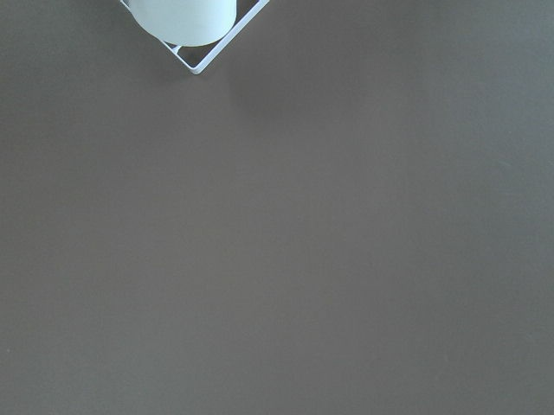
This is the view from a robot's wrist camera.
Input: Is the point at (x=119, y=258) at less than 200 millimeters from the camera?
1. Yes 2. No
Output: 2
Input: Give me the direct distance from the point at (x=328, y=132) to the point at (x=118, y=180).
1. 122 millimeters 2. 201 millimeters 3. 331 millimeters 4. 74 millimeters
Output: 2
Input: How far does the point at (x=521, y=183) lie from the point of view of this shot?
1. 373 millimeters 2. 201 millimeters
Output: 1
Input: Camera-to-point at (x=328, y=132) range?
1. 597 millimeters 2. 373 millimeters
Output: 2
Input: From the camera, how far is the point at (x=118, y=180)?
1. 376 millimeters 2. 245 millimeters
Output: 1
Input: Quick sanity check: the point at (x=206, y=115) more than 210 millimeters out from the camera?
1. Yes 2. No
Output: 1
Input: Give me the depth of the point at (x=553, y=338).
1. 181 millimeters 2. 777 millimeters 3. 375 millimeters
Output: 3
